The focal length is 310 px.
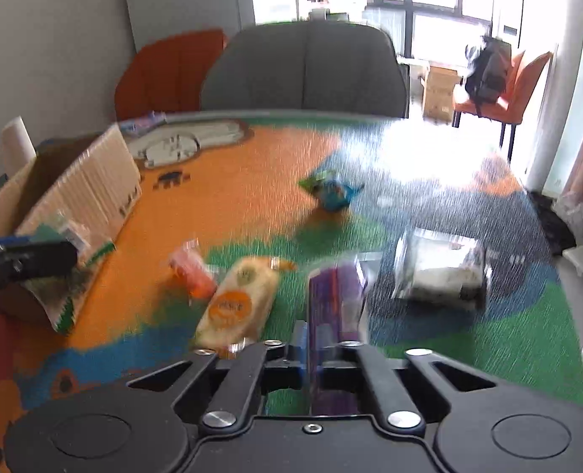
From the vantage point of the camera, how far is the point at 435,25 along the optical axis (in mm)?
2250

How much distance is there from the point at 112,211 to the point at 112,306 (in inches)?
3.97

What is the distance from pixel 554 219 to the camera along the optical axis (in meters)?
1.236

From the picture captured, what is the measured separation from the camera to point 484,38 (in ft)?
4.208

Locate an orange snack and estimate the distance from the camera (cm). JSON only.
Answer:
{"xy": [192, 273], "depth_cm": 23.7}

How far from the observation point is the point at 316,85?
66.0 centimetres

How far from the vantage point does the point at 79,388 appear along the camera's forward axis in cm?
18.4

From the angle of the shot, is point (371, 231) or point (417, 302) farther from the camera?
point (371, 231)

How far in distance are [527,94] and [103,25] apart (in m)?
1.992

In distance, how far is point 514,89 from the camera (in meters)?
1.247

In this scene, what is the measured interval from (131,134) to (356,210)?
1.594 ft

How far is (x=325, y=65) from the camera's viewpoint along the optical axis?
0.629 m

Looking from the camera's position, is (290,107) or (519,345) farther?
(290,107)

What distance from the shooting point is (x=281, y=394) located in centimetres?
17.9

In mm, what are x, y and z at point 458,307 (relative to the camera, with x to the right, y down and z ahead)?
(123, 52, 206)

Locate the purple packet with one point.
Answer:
(335,308)

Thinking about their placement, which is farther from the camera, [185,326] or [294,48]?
[294,48]

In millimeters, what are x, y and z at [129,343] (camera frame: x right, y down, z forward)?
(-129, 82, 214)

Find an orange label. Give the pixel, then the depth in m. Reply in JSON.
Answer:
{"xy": [238, 304], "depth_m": 0.202}

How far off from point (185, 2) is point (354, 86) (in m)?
0.710
